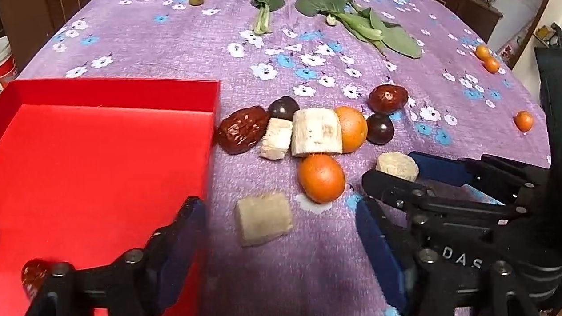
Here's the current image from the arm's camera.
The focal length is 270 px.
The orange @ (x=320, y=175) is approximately 2.8 cm in width.
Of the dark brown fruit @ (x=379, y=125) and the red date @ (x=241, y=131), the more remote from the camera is the dark brown fruit.
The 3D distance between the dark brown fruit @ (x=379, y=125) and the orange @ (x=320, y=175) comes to 8.8 cm.
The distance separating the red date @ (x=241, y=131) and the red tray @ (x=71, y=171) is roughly 13.9 cm.
